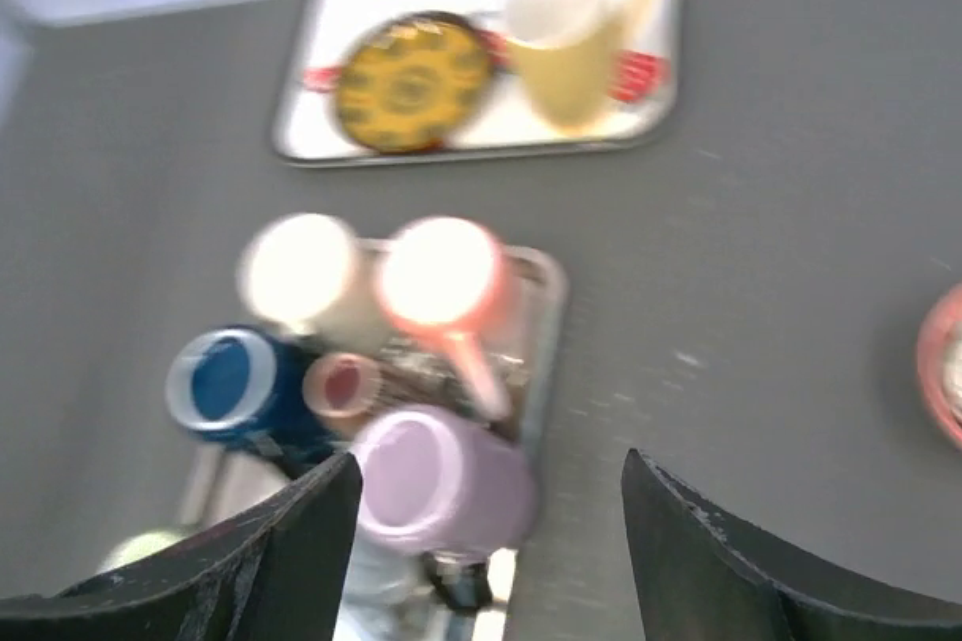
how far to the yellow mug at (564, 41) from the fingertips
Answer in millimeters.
342
